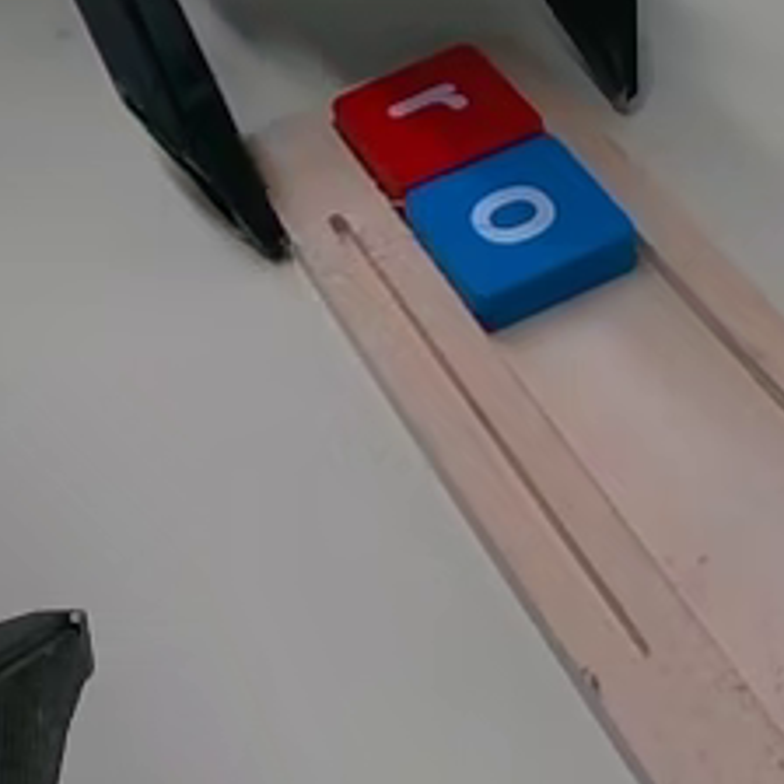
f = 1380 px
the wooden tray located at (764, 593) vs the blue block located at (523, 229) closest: the wooden tray
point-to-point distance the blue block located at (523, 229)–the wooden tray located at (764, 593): 7.7 centimeters
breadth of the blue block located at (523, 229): 3.0 centimeters
